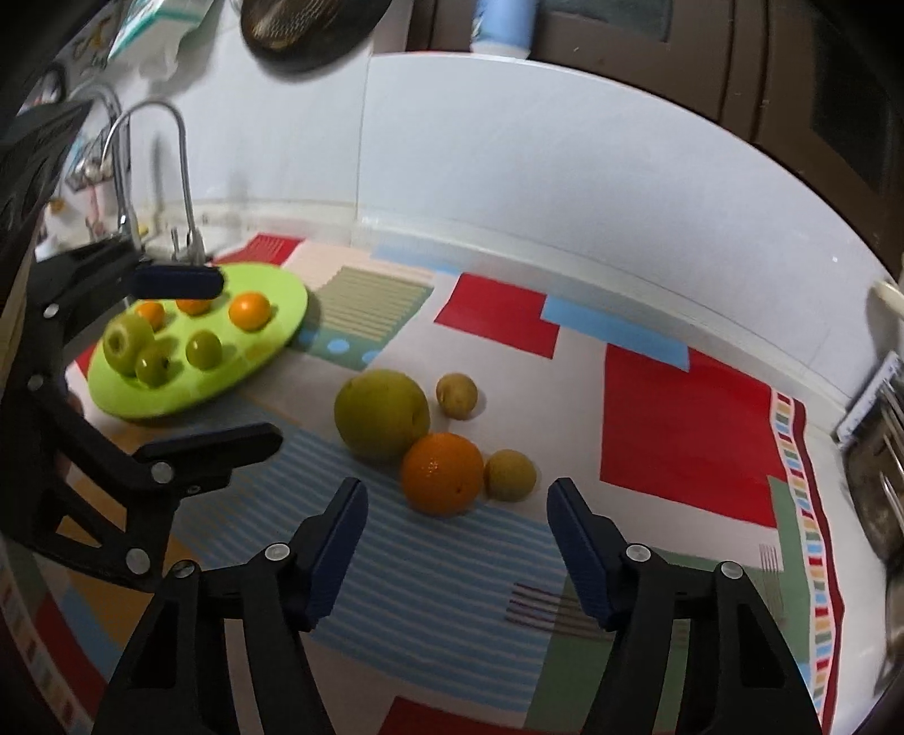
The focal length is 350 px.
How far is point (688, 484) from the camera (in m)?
0.20
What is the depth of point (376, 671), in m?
0.11
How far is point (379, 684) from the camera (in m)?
0.10
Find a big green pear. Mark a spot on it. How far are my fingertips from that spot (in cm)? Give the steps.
Where the fingertips would meet: at (460, 484), depth ≈ 12.9 cm
Big green pear: at (382, 416), depth ≈ 16.2 cm
Forward = object depth - fingertip depth = 16.2 - 12.9 = 3.3 cm
Right of the fingertips ≈ -3.7 cm
Down from the fingertips ≈ -2.3 cm
Straight-line distance = sqrt(forward^2 + right^2 + down^2) = sqrt(3.3^2 + (-3.7)^2 + (-2.3)^2) = 5.5 cm
